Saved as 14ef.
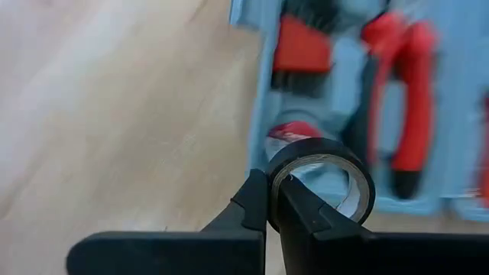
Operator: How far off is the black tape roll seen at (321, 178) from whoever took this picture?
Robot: 139 millimetres, roughly.
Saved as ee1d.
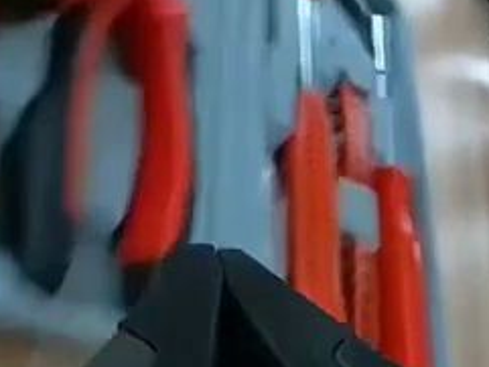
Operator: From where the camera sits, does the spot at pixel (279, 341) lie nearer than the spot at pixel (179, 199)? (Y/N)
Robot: Y
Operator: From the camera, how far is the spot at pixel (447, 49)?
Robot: The depth is 446 millimetres.
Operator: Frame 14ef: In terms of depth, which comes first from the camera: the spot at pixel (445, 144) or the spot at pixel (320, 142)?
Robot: The spot at pixel (320, 142) sits closer.
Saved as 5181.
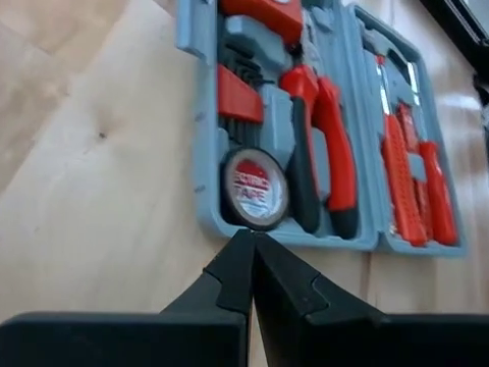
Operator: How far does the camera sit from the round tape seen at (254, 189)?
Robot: Somewhere near 168 millimetres.
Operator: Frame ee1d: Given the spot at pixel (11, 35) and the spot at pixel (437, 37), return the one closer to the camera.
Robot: Pretty sure it's the spot at pixel (11, 35).
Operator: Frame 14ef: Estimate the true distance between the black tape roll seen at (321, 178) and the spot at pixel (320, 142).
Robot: That's roughly 45 millimetres.
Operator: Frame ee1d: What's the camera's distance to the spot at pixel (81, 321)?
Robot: I'd estimate 156 millimetres.
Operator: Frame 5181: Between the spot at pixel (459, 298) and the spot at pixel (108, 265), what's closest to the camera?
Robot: I'd say the spot at pixel (108, 265).
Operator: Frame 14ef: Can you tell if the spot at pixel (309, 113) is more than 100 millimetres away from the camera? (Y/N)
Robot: Y
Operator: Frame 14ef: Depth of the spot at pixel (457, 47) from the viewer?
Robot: It's about 157 millimetres away.
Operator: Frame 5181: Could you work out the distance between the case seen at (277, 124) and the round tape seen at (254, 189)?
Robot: Just about 40 millimetres.
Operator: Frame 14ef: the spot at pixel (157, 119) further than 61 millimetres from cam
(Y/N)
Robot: Y
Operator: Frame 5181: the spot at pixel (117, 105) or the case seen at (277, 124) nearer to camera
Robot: I'd say the spot at pixel (117, 105).
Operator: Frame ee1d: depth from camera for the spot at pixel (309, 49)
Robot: Close to 265 millimetres.
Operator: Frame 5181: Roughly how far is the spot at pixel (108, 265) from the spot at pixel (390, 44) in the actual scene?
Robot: approx 304 millimetres
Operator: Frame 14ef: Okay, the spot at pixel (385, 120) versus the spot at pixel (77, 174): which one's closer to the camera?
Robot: That would be the spot at pixel (77, 174).
